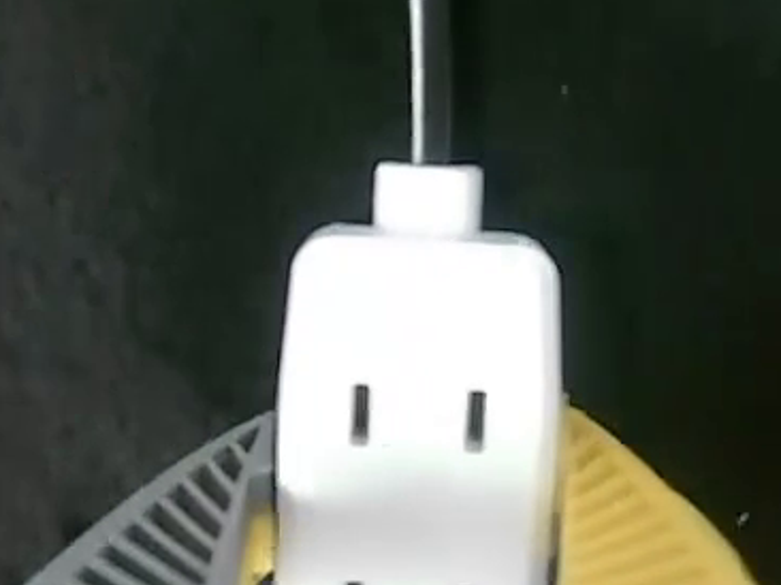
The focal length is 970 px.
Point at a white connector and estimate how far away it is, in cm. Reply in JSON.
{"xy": [421, 338], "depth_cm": 10.1}
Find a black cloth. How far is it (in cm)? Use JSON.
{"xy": [86, 62], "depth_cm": 10.7}
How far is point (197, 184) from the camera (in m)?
0.111
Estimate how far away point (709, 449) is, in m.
0.120
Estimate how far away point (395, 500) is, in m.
0.104
